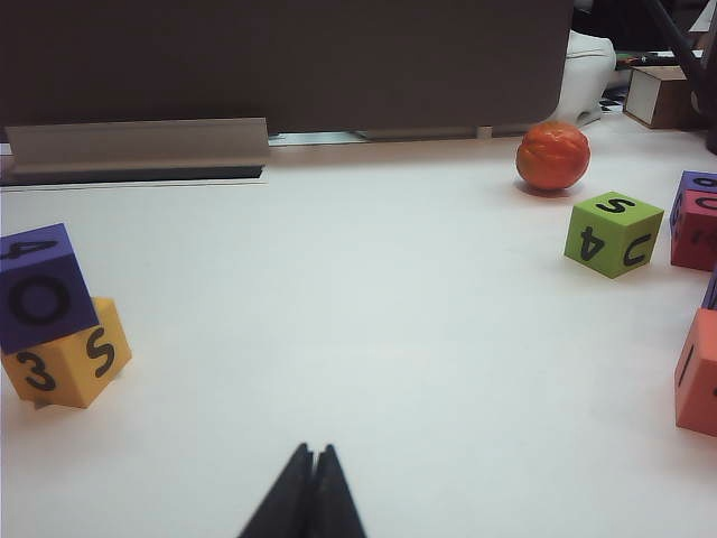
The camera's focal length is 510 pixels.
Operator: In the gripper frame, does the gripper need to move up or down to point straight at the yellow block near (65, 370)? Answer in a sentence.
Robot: For pointing at the yellow block near (65, 370), the required vertical shift in the gripper's frame is down.
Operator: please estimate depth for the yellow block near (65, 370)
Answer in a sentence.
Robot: The yellow block near (65, 370) appears at a camera distance of 30.5 centimeters.
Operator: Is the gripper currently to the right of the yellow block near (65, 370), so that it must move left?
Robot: Yes
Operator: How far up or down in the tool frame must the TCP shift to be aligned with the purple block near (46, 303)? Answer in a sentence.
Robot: The up/down offset of the purple block near (46, 303) from the tool axis, in gripper coordinates, is 8.7 centimeters down.
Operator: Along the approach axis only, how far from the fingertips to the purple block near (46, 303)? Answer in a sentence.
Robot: The fingertips would draw level with the purple block near (46, 303) after a forward move of 17.1 centimeters.
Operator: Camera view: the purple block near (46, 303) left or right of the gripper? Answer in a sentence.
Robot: To center on the purple block near (46, 303), the arm must translate left.
